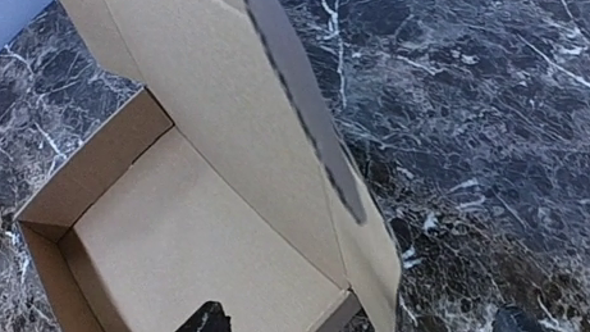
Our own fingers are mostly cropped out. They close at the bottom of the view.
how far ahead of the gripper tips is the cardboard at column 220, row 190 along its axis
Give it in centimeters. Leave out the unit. 23.2
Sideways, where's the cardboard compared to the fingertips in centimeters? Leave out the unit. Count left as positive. 12.2
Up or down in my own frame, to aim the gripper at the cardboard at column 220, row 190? down
